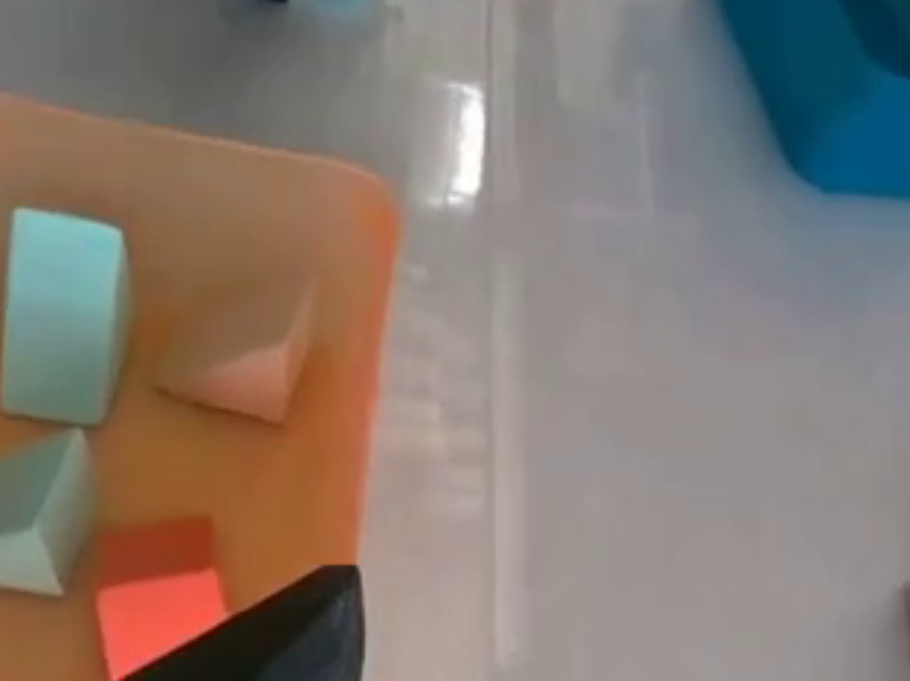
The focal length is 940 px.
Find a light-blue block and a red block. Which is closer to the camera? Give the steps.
Light-blue block: pixel (68, 259), depth ≈ 26.0 cm
Red block: pixel (157, 578), depth ≈ 22.9 cm
Depths: 22.9 < 26.0
Answer: red block
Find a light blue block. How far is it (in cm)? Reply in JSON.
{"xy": [4, 534], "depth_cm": 22.3}
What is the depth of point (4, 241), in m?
0.266
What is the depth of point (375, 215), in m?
0.264
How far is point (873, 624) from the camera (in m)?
0.312
